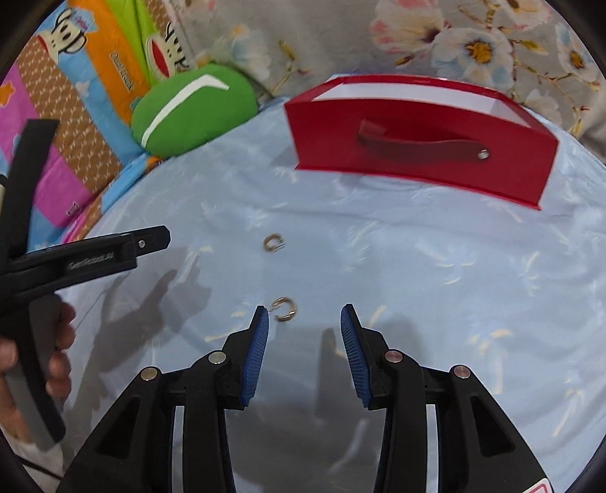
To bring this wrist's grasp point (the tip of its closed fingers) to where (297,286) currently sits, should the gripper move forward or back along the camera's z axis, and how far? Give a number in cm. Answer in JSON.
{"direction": "forward", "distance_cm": 4.3}

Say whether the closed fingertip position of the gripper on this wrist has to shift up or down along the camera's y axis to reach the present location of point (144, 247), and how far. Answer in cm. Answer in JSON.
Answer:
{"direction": "up", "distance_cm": 4.2}

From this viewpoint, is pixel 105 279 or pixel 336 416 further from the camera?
pixel 105 279

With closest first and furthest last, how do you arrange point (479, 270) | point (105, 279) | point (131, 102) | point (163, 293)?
point (479, 270), point (163, 293), point (105, 279), point (131, 102)

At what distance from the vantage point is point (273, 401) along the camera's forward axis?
11.9 centimetres

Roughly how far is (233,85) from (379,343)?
673 mm

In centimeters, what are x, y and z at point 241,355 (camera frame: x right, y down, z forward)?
(-2.2, 3.4, 7.3)

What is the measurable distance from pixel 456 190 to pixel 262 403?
0.264 metres

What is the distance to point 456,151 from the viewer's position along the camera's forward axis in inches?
7.24

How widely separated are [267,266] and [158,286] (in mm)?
119

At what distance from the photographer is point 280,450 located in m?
0.097

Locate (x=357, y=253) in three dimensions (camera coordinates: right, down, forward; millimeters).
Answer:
(42, -1, 181)

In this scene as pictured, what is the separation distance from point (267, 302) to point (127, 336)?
14.9cm

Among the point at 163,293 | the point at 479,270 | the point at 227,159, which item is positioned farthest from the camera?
the point at 227,159

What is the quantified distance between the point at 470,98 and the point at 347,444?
510 mm

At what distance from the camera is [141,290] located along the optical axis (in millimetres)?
204

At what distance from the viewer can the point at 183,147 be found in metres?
0.489

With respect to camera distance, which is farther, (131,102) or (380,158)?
(131,102)

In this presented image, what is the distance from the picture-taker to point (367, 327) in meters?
0.140

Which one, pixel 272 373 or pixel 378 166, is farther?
pixel 378 166

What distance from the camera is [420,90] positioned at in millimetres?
314

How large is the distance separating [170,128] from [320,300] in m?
0.566

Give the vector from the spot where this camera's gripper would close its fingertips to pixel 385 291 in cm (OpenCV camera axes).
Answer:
(5.5, -1.2, 2.5)

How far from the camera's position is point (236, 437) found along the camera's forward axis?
4.12 inches

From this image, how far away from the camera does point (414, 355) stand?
12.1 cm

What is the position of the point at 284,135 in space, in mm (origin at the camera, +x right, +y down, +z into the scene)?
(-37, -222, 395)

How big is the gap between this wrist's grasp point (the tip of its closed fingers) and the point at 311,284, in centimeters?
4.5
